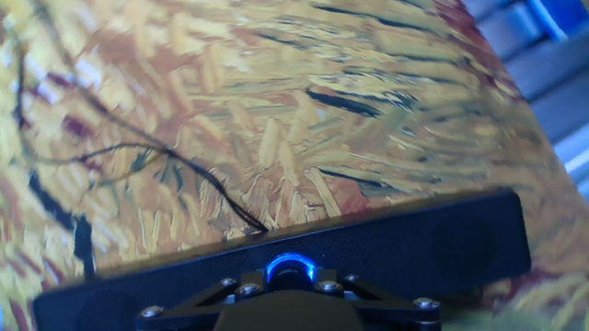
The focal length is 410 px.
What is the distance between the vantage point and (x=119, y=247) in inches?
12.44

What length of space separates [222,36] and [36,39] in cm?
14.3

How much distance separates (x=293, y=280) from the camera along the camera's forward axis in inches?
9.22

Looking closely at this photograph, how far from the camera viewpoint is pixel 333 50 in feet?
1.09

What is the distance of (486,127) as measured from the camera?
33.5cm

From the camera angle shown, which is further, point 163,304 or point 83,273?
point 83,273

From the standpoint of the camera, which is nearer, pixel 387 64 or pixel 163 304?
pixel 163 304

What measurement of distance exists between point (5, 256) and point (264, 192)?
199mm

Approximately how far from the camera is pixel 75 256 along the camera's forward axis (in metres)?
0.31

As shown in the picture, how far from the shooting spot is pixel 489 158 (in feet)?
1.09

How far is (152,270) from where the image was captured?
0.853ft

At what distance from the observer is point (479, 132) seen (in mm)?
334

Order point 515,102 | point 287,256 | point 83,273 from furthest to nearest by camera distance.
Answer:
point 515,102, point 83,273, point 287,256

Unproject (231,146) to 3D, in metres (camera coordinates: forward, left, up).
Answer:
(0.325, 0.052, 0.012)

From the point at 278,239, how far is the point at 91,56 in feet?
0.68

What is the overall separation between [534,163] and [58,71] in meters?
0.38

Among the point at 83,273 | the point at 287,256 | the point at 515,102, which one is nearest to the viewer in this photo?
the point at 287,256

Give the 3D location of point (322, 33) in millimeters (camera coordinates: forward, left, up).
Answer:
(334, -20, 103)

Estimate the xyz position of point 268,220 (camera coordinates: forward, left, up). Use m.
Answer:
(0.323, 0.023, -0.046)

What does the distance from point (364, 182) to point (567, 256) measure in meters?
0.17

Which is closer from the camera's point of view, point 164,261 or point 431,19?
point 164,261

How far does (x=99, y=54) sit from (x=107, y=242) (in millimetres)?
145

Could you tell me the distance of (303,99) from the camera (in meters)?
0.33
